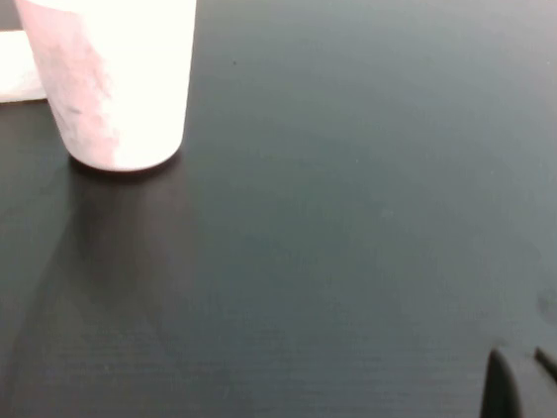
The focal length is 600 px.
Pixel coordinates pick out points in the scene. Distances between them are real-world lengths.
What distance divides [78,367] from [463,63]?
0.276 m

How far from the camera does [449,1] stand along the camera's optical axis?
16.74 inches

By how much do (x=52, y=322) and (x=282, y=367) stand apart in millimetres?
76

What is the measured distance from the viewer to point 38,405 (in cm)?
17.3

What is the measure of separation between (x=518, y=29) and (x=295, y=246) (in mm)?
263

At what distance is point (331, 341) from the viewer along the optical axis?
19.7 centimetres

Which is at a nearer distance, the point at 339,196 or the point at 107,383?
the point at 107,383

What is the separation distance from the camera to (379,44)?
0.366 metres

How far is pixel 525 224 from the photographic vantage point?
25.0cm

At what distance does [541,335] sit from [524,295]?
18mm

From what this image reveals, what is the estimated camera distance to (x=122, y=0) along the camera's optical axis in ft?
0.667

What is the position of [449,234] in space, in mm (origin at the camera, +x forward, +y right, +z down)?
(242, 69, 10)

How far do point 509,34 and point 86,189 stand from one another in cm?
29.0

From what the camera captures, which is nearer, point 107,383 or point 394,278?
point 107,383

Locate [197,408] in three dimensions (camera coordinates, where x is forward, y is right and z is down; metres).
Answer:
(0.175, -0.024, 0.059)

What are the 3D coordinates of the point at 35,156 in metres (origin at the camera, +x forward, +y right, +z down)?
(0.257, -0.103, -0.022)

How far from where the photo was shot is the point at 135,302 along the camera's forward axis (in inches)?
8.02

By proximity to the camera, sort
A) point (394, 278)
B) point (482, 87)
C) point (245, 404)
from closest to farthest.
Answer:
1. point (245, 404)
2. point (394, 278)
3. point (482, 87)

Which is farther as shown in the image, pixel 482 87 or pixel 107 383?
pixel 482 87

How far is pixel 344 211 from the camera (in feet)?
0.811

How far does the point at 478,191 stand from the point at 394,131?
5.4cm

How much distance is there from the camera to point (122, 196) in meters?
0.244

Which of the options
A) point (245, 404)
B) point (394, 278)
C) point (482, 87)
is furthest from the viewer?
point (482, 87)
